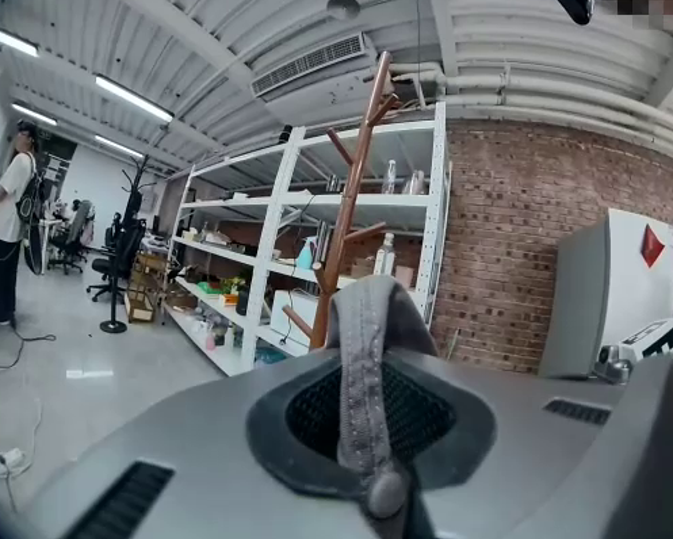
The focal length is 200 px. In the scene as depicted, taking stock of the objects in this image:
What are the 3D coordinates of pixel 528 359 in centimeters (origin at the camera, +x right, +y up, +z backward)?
(124.6, -64.5, -97.3)

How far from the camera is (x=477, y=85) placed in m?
0.858

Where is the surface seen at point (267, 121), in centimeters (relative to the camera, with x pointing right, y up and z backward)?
(-101.3, 202.2, -237.0)

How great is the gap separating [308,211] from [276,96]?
4.539 feet

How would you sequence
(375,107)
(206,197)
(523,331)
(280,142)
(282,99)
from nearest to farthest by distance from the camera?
(375,107)
(523,331)
(280,142)
(282,99)
(206,197)

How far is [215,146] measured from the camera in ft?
10.456

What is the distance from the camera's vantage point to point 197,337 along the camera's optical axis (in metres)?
1.683

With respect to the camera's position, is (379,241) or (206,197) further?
(206,197)

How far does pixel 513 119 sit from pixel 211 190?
4004mm

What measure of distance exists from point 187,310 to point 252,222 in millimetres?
1284

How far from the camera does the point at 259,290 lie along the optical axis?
4.118 ft

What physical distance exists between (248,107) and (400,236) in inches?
101.34

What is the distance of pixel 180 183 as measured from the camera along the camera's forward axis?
3.994 m

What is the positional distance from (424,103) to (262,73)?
1704 millimetres

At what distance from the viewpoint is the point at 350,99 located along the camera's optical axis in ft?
4.715

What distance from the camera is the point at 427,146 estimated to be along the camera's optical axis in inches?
37.56

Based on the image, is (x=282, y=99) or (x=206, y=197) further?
(x=206, y=197)

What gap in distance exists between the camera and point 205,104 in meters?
2.083

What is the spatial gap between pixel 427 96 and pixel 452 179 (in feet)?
2.526

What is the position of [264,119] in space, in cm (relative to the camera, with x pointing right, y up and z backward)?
(-104.6, 202.9, -234.6)

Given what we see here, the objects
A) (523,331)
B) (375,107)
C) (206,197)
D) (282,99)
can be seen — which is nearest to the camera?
(375,107)

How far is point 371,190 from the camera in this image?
1598 millimetres

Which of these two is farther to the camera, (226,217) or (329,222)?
(226,217)
